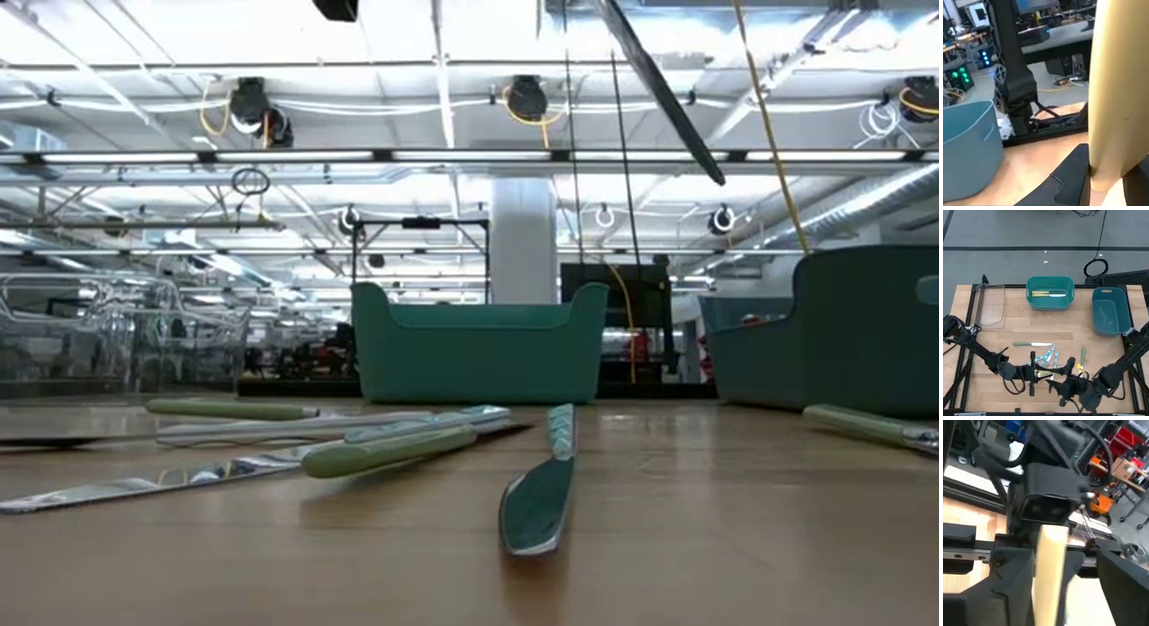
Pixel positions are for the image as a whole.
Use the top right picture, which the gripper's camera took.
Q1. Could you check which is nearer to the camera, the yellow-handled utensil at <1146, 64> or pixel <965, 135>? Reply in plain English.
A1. Looks like the yellow-handled utensil at <1146, 64>.

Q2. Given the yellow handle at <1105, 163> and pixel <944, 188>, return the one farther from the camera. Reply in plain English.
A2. Looks like pixel <944, 188>.

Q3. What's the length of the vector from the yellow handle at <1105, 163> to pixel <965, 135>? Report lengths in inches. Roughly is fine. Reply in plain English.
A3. Around 15 inches.

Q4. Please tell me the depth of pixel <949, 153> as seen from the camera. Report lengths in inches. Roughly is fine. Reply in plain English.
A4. Depth: 16 inches.

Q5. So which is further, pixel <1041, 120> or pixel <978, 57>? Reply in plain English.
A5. Pixel <978, 57> sits farther back.

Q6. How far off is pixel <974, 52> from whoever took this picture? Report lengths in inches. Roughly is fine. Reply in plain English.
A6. I'd estimate 221 inches.

